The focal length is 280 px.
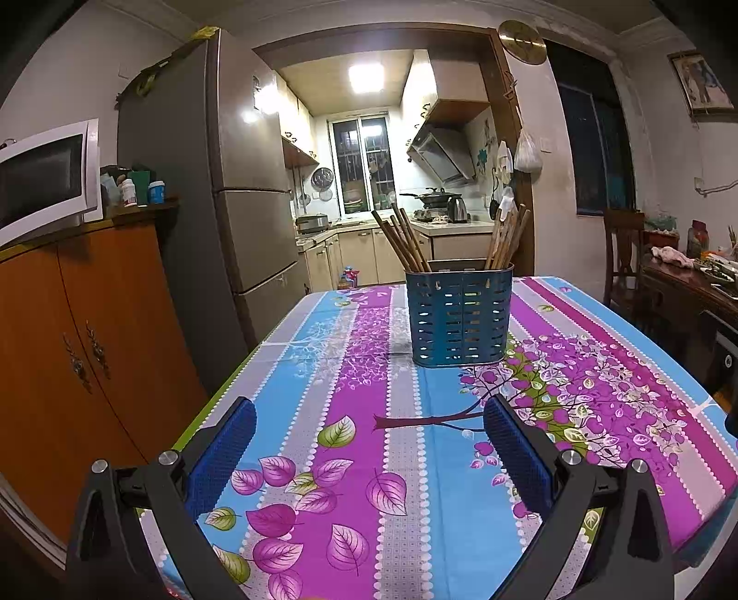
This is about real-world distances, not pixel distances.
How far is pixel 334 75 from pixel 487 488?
301.1 centimetres

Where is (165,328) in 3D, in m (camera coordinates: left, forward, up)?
(0.674, 0.771, -0.048)

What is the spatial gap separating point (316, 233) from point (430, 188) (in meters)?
1.56

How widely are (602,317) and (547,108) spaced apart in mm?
1533

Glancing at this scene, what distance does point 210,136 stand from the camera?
69.5cm

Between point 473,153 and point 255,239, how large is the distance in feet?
6.44

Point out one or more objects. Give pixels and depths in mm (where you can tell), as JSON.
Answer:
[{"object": "flowered tablecloth", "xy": [351, 416], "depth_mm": 334}, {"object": "blue perforated utensil holder", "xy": [461, 316], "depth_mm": 371}, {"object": "tall fridge", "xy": [222, 184], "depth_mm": 755}, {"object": "orange cabinet", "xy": [79, 351]}, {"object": "microwave", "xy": [42, 178]}]

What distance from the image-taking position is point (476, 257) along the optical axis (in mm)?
1756

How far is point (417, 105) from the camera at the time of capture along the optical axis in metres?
1.96

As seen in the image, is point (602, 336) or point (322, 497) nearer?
point (322, 497)

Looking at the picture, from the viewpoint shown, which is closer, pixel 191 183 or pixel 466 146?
pixel 191 183

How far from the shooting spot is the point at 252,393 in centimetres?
39.6

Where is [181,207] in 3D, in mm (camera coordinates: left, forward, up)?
(654, 787, 373)

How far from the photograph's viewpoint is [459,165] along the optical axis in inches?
81.96

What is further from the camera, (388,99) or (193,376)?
(388,99)

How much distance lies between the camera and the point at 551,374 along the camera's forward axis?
13.23 inches

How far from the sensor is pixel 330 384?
0.40m

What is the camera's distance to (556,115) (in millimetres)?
1120
